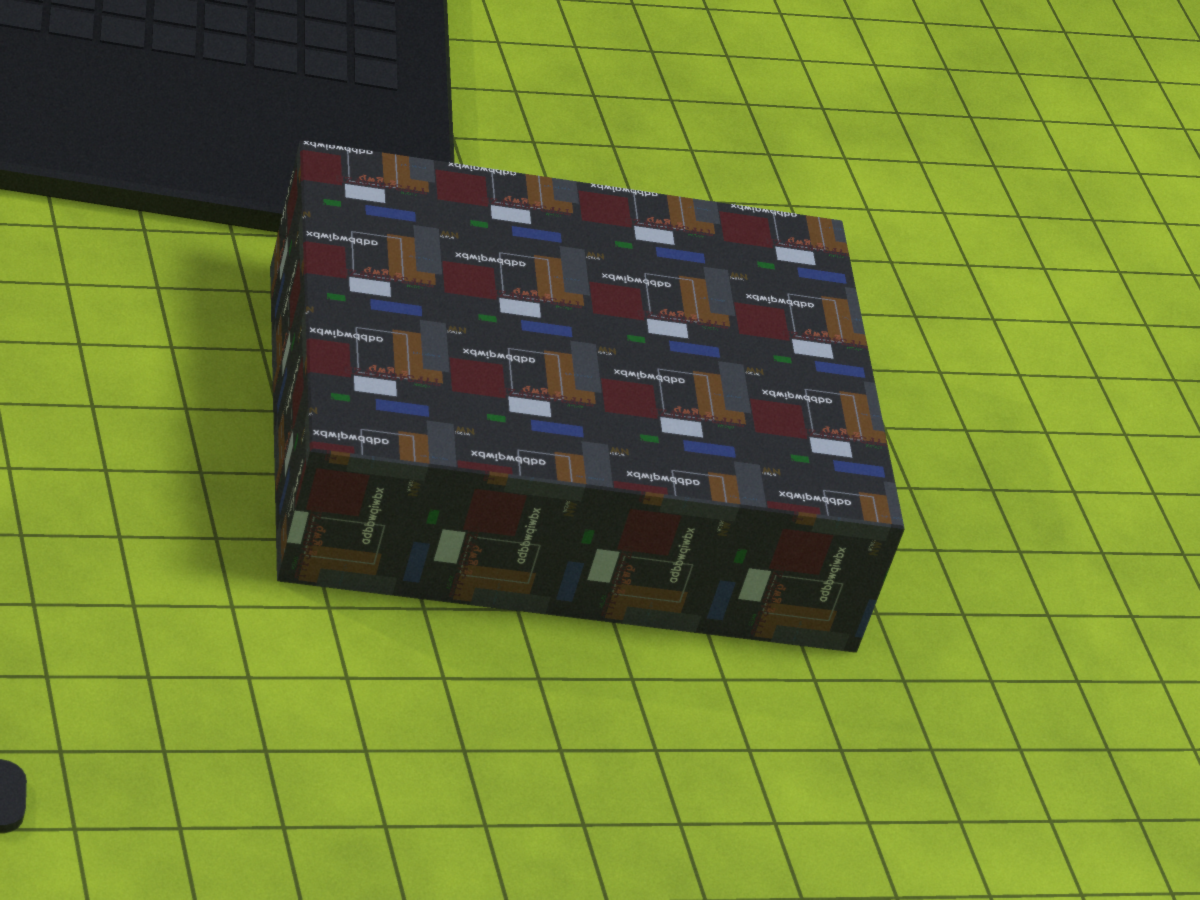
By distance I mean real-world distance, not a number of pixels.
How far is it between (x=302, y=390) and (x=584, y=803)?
6.40 inches

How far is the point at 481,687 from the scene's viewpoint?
48.78 inches

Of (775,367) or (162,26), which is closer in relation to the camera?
(775,367)

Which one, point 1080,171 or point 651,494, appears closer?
point 651,494

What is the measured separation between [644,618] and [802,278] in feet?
0.478

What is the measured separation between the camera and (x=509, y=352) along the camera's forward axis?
127.8 centimetres

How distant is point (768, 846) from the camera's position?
121.6 cm

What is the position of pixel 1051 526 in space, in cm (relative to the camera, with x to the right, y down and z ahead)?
(15.8, 2.7, 137.1)

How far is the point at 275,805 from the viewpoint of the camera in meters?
1.178

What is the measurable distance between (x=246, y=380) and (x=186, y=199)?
0.087 metres

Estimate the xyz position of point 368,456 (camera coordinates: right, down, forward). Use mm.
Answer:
(-72, 2, 1222)

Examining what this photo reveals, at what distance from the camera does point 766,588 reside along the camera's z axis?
1271 millimetres

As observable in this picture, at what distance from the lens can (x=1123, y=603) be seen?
53.06 inches

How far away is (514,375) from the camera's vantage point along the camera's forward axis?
1269mm

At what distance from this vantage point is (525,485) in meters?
1.234

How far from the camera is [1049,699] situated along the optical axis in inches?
51.19

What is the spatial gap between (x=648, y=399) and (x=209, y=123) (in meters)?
0.230

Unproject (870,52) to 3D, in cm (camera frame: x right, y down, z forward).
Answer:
(10.9, -16.0, 157.5)

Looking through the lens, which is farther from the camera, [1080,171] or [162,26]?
[1080,171]

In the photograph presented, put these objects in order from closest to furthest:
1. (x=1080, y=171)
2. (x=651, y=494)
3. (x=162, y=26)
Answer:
(x=651, y=494) < (x=162, y=26) < (x=1080, y=171)

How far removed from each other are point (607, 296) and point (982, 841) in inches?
8.83

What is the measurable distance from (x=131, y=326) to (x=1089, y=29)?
19.18 inches

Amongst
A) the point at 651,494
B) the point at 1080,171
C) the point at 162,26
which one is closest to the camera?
the point at 651,494
